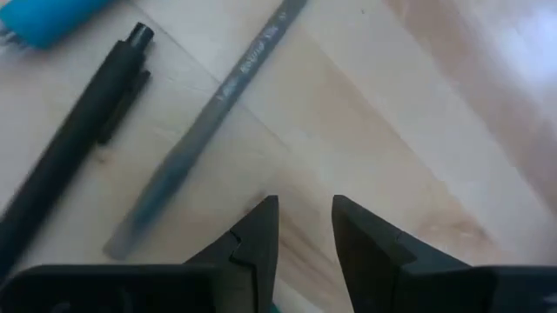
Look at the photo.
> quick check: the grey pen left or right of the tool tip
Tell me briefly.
The grey pen? left.
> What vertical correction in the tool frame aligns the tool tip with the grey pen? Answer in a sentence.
Go 0.027 m up.
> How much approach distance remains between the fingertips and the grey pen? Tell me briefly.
0.010 m more.
